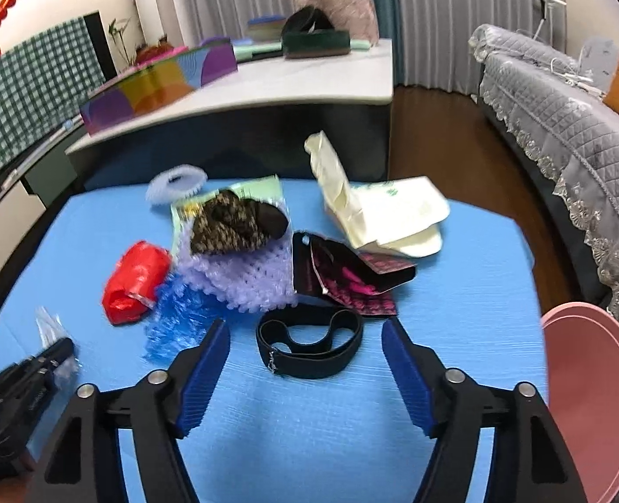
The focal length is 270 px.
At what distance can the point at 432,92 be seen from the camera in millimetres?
1514

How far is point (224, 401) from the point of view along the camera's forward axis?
14.5 cm

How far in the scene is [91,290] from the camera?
22.3 cm

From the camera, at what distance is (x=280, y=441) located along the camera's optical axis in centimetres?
12.6

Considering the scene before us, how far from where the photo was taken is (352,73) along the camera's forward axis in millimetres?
282

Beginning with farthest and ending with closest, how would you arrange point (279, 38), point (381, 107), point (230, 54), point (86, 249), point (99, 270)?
point (279, 38) → point (230, 54) → point (86, 249) → point (99, 270) → point (381, 107)

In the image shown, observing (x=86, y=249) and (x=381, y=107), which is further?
(x=86, y=249)

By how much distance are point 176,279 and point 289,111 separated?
0.175 meters

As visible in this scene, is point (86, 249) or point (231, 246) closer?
point (231, 246)

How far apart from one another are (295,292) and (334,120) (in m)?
0.160

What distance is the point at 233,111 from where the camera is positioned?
0.236 meters

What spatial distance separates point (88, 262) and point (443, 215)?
1.280 ft

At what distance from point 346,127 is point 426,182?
90 mm

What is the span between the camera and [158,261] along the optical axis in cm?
20.4

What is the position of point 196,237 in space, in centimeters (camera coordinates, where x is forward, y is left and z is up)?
(14.6, 6.5, 0.8)

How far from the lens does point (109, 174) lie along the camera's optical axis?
35.7cm

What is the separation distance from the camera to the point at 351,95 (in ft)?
0.666

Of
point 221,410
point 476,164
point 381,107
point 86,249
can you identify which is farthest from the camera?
point 476,164

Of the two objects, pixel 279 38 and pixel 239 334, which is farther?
pixel 279 38

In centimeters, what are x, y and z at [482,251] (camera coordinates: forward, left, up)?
(19.9, -15.0, 0.1)

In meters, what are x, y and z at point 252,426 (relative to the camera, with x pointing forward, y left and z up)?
(0.134, 0.033, -0.104)

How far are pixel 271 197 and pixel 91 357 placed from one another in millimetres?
236

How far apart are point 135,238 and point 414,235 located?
0.294 metres
